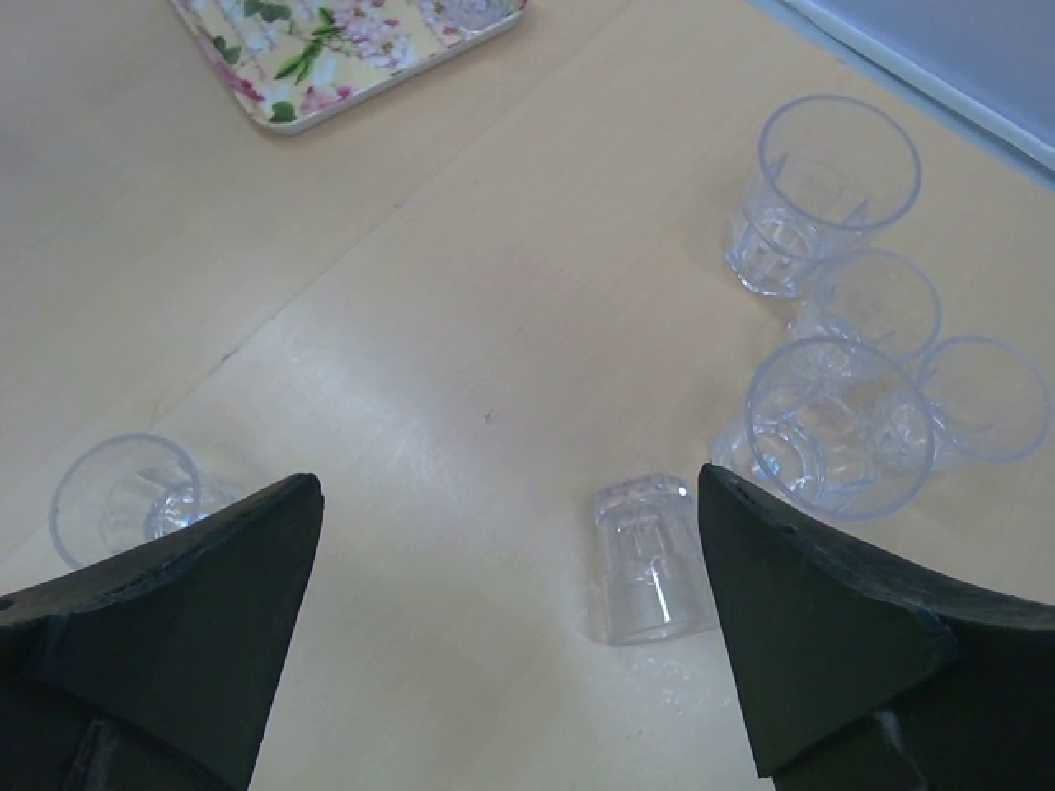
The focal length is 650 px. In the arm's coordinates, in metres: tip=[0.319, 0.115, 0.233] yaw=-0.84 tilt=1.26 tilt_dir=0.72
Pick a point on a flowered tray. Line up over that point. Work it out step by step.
Flowered tray: at (299, 61)
Spot straight below the gripper: (506, 588)
Gap right in the image ≈ -0.146 m
Gap up in the image ≈ 0.348 m
Image right, in the arm's axes = (cos(yaw), sin(yaw)) = (cos(-0.84), sin(-0.84)) = (0.667, -0.745)
Image up, in the arm's axes = (-sin(yaw), cos(yaw)) = (0.745, 0.667)
Move = gap right × image right + gap up × image up = -0.146 × (0.667, -0.745) + 0.348 × (0.745, 0.667) = (0.162, 0.341) m
Target = tip + move = (0.319, 0.115) + (0.162, 0.341) = (0.481, 0.456) m
Distance to move = √(0.162² + 0.341²) = 0.378 m
Lined up before the move (within 0.02 m)? 0.378 ≥ 0.02, so no
